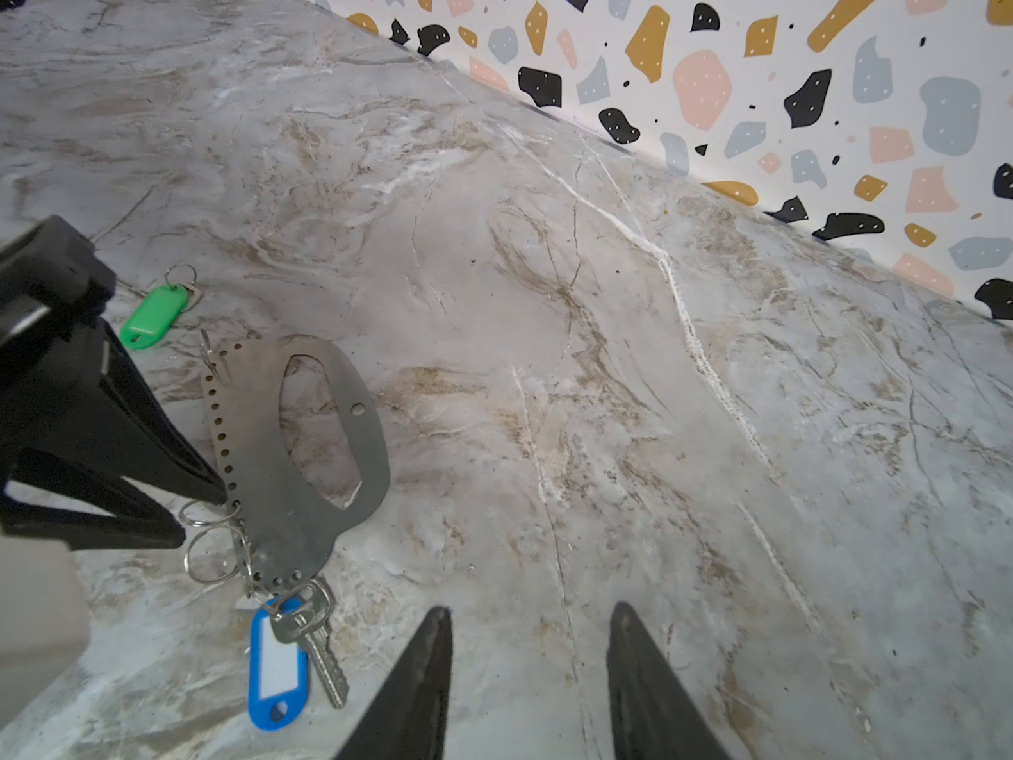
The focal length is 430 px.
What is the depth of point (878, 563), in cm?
24.9
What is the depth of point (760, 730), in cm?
20.1
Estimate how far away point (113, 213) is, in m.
0.317
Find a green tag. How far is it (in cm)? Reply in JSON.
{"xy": [145, 329], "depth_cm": 26.6}
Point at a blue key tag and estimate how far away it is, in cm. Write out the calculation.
Location: (277, 698)
Endpoints: (250, 669), (307, 671)
Size in pixels = sqrt((307 - 250)**2 + (671 - 669)**2) = 57 px
Actual size ~ 2.4 cm
Depth = focal length * actual size / size in pixels = 430 * 2.4 / 57 = 18.1 cm
